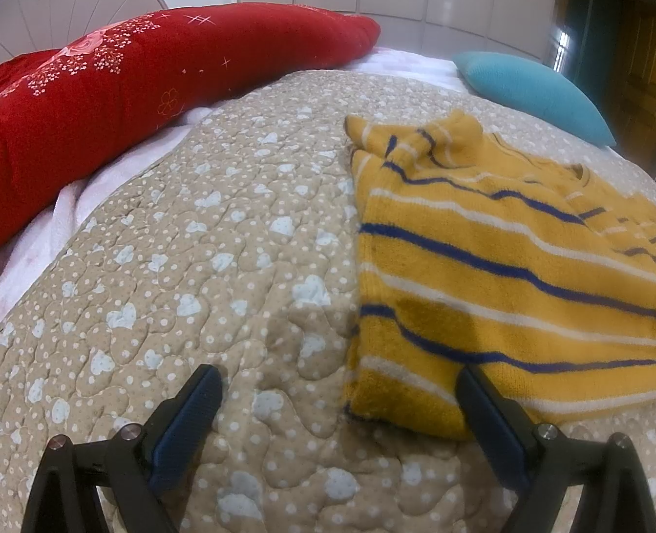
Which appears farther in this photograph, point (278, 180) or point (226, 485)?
point (278, 180)

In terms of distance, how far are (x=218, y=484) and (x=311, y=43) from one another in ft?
2.003

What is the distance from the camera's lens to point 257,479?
79 mm

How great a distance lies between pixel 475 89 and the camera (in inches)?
22.09

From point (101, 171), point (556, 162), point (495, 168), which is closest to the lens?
point (495, 168)

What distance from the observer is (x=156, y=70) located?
9.12 inches

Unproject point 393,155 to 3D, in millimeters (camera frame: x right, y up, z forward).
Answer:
(35, 62, 155)

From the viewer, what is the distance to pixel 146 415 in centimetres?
8.8

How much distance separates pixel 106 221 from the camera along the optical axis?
0.168 meters

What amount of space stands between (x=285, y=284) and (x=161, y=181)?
14.4 cm

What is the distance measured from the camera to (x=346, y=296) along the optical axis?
0.138 m

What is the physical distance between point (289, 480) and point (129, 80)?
1.133ft

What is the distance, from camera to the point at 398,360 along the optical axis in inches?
3.77

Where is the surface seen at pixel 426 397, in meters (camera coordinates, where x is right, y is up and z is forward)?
(0.033, -0.044, 0.090)

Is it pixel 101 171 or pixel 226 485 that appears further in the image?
pixel 101 171

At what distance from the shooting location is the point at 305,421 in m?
0.096

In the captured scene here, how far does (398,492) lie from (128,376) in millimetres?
113

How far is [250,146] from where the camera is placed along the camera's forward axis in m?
0.239

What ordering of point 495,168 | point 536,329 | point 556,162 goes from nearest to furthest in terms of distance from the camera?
point 536,329 < point 495,168 < point 556,162

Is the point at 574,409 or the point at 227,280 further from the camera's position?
the point at 227,280

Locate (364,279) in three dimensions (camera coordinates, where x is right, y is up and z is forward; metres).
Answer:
(0.014, -0.005, 0.115)

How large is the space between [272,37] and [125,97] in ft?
0.840

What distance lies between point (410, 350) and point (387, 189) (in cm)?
7.7
